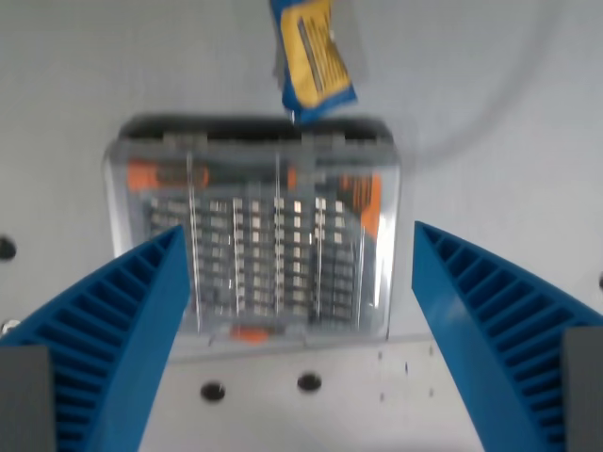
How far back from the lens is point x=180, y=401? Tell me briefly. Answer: Around 41.6 centimetres.
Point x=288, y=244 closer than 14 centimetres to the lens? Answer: no
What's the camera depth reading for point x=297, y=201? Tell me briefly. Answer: Maybe 33.9 centimetres.
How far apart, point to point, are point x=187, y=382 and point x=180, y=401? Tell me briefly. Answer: Straight line: 1.8 centimetres.
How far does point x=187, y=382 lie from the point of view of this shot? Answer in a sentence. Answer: That's 41.0 centimetres.
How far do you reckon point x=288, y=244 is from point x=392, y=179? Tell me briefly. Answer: ~7.4 centimetres
